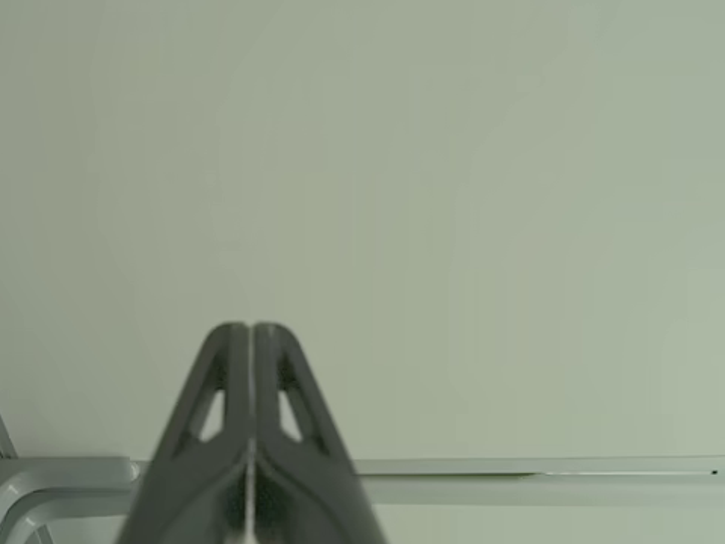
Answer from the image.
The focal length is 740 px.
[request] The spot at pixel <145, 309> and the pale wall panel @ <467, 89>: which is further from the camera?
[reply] the spot at pixel <145, 309>
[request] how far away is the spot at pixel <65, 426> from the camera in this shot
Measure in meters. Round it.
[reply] 0.83m
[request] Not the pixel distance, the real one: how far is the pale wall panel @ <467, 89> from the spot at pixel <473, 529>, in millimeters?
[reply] 529mm
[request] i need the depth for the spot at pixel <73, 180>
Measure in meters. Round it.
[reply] 0.67m
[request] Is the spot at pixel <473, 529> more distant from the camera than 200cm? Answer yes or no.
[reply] no
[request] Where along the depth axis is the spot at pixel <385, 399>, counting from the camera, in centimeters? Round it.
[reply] 83cm
